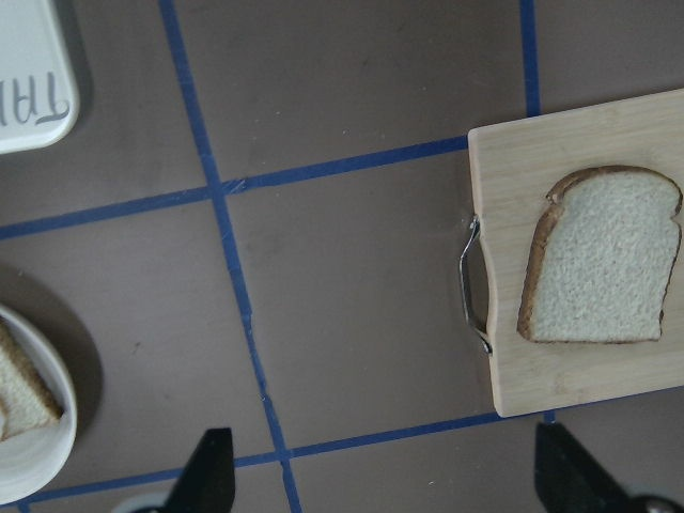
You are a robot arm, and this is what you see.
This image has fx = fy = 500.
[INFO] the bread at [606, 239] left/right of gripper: right
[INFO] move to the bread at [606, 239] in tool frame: 17.7 cm right, 4.7 cm up, 20.5 cm forward
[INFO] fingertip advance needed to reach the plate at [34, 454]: 24.6 cm
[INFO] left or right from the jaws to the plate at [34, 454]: left
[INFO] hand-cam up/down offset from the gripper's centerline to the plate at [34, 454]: 13.9 cm down
